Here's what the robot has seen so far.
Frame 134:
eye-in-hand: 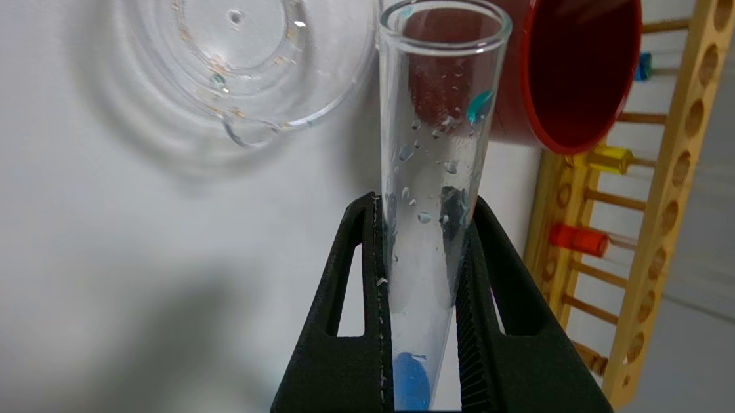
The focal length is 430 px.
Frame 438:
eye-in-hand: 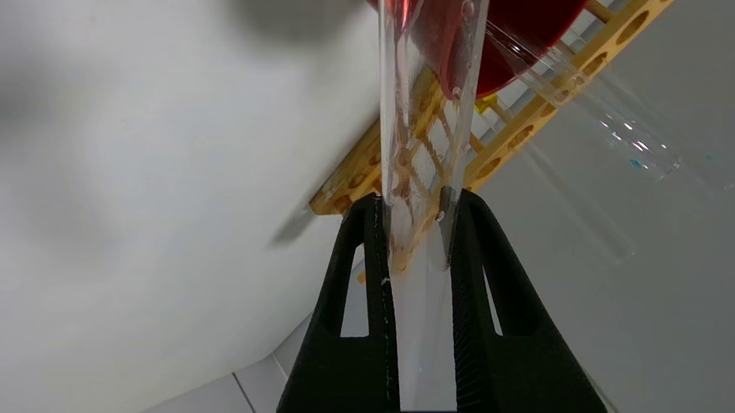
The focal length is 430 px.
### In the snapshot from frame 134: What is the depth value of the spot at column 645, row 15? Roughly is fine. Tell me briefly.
Looks like 36 centimeters.

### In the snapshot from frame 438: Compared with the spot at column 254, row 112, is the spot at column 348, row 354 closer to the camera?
yes

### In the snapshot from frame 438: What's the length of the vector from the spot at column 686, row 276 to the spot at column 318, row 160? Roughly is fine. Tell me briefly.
My estimate is 36 centimeters.

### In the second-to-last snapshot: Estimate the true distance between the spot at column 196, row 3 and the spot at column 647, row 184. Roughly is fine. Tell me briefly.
43 centimeters

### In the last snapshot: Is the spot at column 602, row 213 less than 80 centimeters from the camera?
yes

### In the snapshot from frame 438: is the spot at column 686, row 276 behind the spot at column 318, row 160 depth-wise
yes

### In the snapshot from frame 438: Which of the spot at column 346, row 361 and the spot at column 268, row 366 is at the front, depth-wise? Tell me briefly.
Going with the spot at column 346, row 361.

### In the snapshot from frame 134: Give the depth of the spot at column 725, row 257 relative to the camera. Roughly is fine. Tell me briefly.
It's 39 centimeters away.

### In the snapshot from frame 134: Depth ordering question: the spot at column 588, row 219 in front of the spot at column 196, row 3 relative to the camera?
no

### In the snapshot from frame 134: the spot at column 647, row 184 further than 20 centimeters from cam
yes

